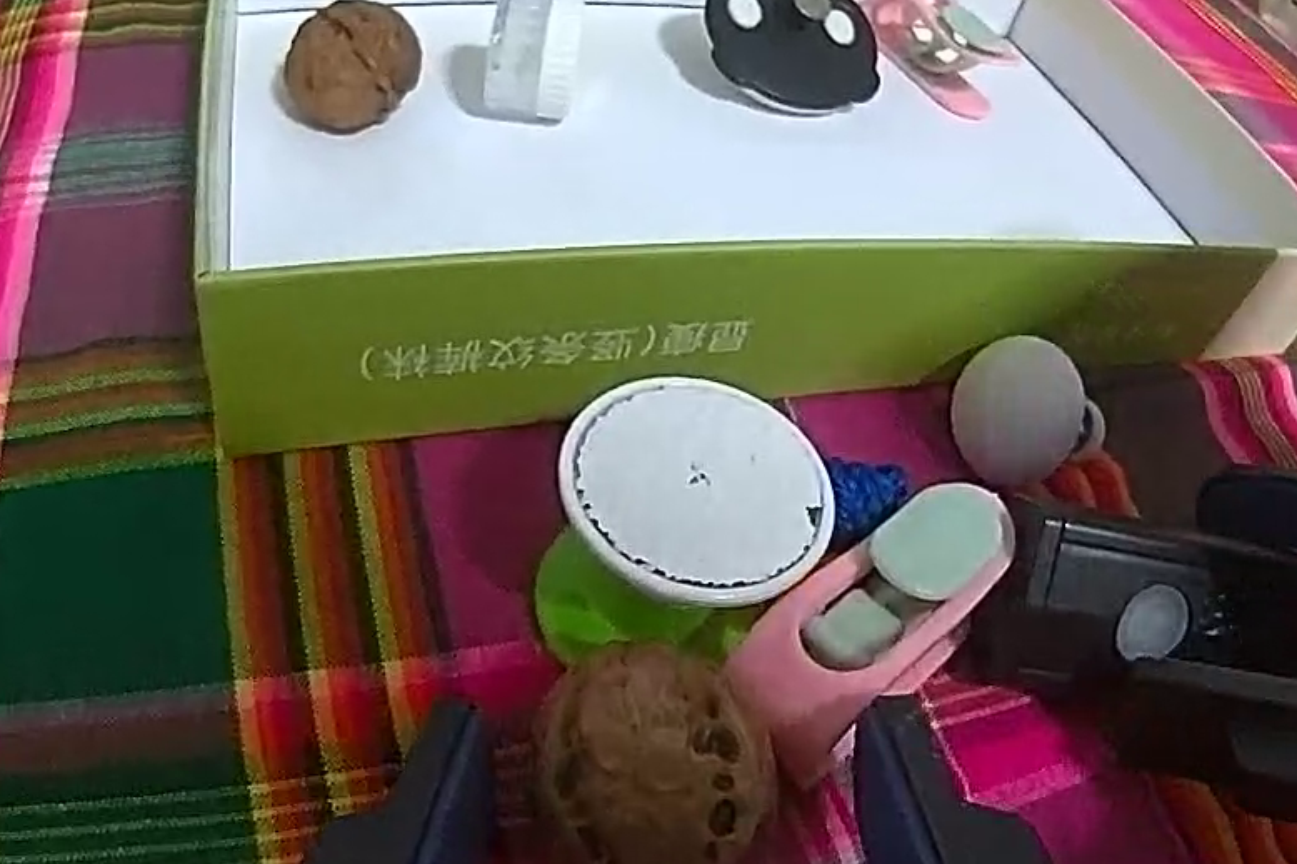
Is a right pan the correct fix for the pink clip @ (936, 44) being off-centre?
1: no
2: yes

2: yes

If the gripper always grabs whichever remaining object is closest to the camera, would it grab the walnut @ (352, 65) earlier than the white lid @ (694, 491)?
1: no
2: yes

1: no

A laser rangefinder at the camera fires one pulse that strikes both the white lid @ (694, 491) and the black disc @ (794, 40). Does the reflection off the white lid @ (694, 491) come back earlier?
1: no
2: yes

2: yes

From the camera's view, which side of the white lid @ (694, 491) should you push, left or right, to slide it toward the pink clip @ (936, 44)?
1: right
2: left

2: left

To push the walnut @ (352, 65) closer to the black disc @ (794, 40), which way in the camera image should the gripper shove it, right or left?
1: right
2: left

1: right

